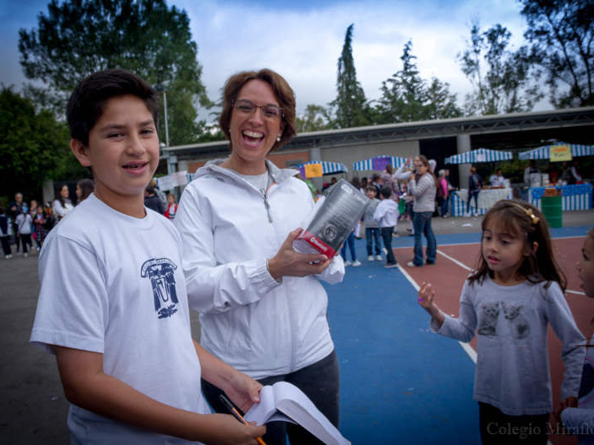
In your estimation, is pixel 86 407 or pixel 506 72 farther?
pixel 506 72

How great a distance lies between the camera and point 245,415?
1.30 metres

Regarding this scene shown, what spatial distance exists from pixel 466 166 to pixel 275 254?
2329cm

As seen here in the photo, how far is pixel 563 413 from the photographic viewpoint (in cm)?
175

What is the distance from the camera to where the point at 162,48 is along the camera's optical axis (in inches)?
1340

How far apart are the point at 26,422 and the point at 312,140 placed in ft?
71.8

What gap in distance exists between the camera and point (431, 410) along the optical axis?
10.1 ft

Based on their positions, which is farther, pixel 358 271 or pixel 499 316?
pixel 358 271

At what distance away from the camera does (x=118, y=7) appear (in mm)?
33319

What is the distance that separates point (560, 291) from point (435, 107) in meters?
44.8

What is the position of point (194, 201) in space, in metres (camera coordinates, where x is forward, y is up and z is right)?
(1.70, 0.10, -0.47)

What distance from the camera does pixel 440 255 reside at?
8.81 meters

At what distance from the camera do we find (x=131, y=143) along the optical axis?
119cm

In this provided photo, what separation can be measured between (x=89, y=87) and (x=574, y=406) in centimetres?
259

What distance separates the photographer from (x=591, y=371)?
5.71 ft

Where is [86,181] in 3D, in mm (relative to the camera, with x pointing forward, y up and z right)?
(6433, 716, -3684)

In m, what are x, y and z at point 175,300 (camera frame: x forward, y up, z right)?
(1.26, -0.27, -0.41)

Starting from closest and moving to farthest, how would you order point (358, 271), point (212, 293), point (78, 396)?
1. point (78, 396)
2. point (212, 293)
3. point (358, 271)

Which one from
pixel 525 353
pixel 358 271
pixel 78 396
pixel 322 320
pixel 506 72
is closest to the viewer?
pixel 78 396

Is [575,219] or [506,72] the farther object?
[506,72]

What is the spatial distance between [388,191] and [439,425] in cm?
651

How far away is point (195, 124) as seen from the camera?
37733 mm

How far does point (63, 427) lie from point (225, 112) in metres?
3.03
